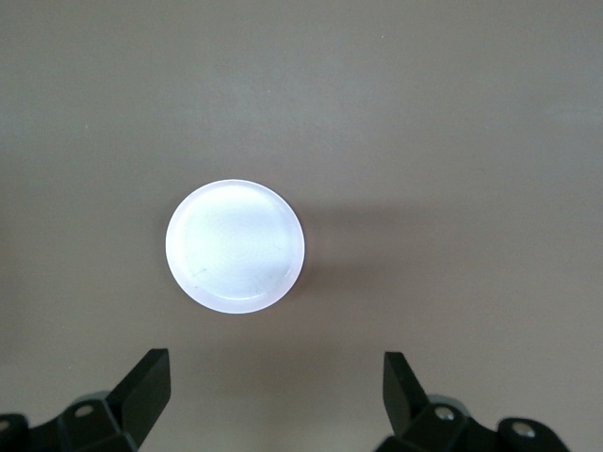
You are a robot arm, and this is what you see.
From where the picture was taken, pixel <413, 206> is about 504mm away.
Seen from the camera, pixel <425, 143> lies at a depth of 489mm.
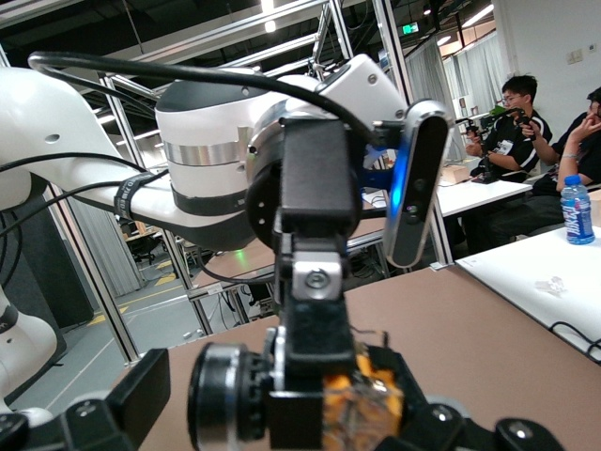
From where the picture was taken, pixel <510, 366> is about 717mm away.
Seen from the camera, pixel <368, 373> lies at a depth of 121mm.
